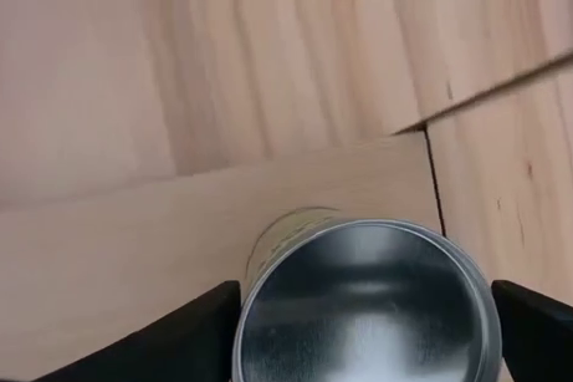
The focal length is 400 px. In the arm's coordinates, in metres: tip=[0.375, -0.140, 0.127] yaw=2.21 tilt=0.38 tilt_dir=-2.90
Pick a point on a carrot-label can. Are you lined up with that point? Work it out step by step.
Carrot-label can: pixel (361, 349)
Going straight down, the gripper lands at: (371, 295)
Offset right in the picture ≈ -0.005 m
Offset up in the picture ≈ -0.011 m
Picture right, in the arm's axes = (cos(yaw), sin(yaw)) = (cos(2.21), sin(2.21)) = (-0.597, 0.803)
Picture up, in the arm's axes = (-sin(yaw), cos(yaw)) = (-0.803, -0.597)
Move = offset right × picture right + offset up × picture up = -0.005 × (-0.597, 0.803) + (-0.011) × (-0.803, -0.597) = (0.012, 0.003) m
New position = tip + move = (0.375, -0.140) + (0.012, 0.003) = (0.387, -0.137) m
Distance to move = √(0.012² + 0.003²) = 0.012 m
Lined up (within 0.02 m)? 0.012 < 0.02, so yes
